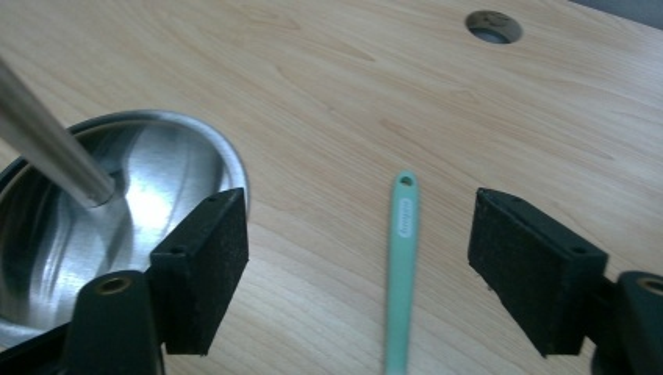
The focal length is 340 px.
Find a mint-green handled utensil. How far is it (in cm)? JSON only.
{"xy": [404, 227], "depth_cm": 18.2}
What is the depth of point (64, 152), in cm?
14.4
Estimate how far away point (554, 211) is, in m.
0.198
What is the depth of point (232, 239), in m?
0.086
